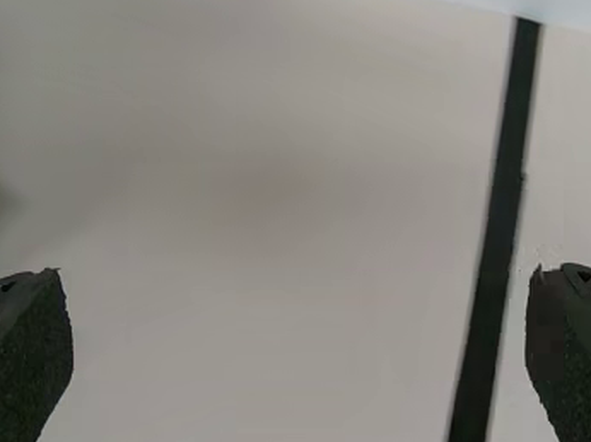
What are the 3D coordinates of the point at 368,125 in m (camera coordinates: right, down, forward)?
(0.043, -0.055, 0.390)

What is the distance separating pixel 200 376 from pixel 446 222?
15.3 cm

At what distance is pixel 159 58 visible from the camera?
41.0cm

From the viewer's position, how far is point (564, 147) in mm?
384

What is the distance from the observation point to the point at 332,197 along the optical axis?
1.213 feet

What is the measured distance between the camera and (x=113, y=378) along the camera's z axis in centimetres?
32.8

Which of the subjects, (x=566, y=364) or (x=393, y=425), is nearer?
(x=566, y=364)

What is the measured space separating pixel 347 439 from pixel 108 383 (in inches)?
4.63

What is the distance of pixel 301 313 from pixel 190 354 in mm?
58

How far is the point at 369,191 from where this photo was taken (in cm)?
37.1

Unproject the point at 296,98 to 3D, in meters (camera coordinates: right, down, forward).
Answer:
(0.001, -0.072, 0.398)

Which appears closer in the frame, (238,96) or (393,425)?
(393,425)

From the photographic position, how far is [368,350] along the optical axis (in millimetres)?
333

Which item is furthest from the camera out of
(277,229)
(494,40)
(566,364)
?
(494,40)

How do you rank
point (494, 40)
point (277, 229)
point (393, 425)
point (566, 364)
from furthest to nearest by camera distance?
point (494, 40) → point (277, 229) → point (393, 425) → point (566, 364)

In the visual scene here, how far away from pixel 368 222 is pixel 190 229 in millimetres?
95

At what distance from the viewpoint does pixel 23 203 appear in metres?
0.37

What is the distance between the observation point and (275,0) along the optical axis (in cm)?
42.9

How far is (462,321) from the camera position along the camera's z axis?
339mm

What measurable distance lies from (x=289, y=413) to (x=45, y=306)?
8.99 inches

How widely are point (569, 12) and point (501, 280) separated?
0.608 ft

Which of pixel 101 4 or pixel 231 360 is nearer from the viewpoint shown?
pixel 231 360

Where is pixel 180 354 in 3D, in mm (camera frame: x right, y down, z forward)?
(-56, 66, 333)
